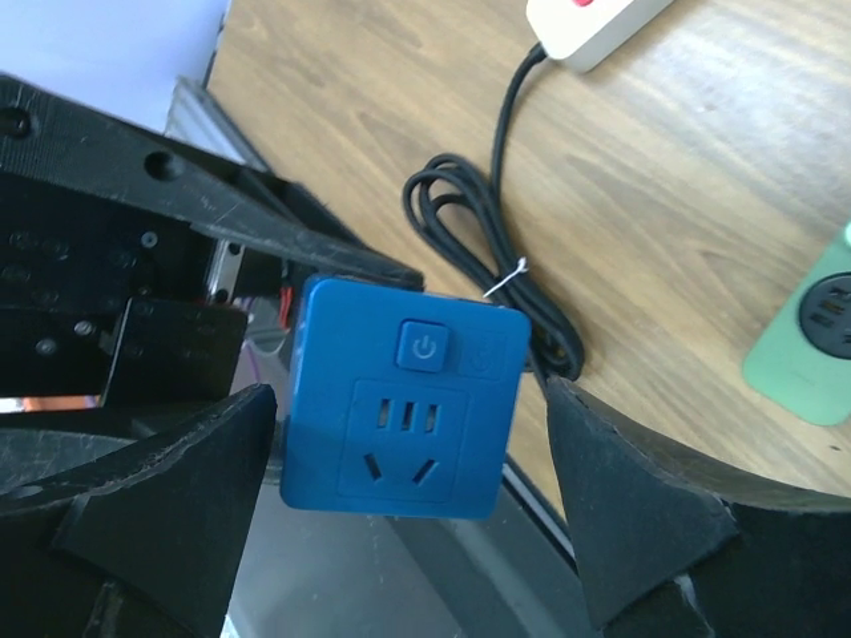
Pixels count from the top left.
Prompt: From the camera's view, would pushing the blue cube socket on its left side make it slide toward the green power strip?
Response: yes

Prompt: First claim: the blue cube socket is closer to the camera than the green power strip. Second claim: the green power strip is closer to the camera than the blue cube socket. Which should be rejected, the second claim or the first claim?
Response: the second claim

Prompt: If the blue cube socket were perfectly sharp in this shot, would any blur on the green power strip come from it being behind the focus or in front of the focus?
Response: behind the focus

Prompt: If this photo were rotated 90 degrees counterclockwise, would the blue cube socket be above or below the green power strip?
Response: below

